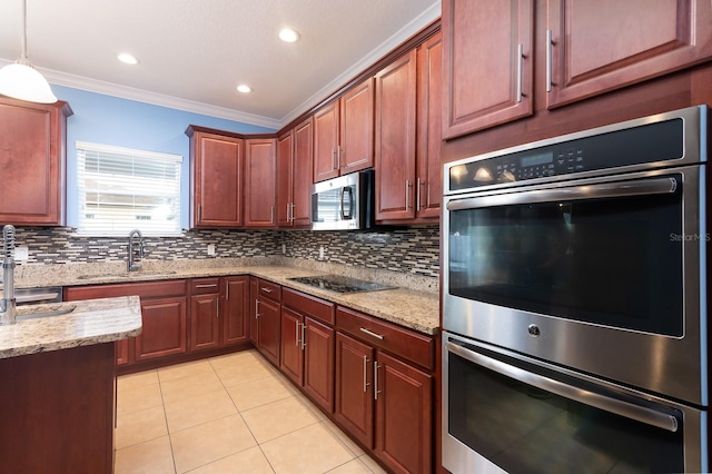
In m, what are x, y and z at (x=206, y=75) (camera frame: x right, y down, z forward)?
(-1.42, -1.53, 3.05)

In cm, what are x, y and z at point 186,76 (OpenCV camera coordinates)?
(-162, -153, 307)

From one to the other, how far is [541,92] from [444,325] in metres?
0.93

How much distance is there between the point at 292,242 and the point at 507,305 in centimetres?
332

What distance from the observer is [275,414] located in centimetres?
235

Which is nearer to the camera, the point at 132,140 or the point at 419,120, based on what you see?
the point at 419,120

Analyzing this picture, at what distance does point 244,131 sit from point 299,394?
3181 millimetres

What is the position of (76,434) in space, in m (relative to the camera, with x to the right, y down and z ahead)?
(-1.14, 0.80, 1.31)

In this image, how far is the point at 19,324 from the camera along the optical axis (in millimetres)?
1347

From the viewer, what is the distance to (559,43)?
1.03 meters

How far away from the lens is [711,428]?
76 cm

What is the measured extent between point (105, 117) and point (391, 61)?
3.02 m

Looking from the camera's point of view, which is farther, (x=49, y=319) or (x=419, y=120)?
(x=419, y=120)

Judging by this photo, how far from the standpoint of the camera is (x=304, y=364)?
8.07 ft

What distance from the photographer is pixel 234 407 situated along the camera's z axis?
243 centimetres

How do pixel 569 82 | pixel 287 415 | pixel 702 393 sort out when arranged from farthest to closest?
pixel 287 415 → pixel 569 82 → pixel 702 393

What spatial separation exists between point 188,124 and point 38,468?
3.37 metres

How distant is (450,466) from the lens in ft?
4.36

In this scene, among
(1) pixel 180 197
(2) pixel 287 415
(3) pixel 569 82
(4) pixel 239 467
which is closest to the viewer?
(3) pixel 569 82

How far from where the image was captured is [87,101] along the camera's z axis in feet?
10.4

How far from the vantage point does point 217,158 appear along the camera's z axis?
11.8 feet

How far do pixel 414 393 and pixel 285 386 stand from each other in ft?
5.35
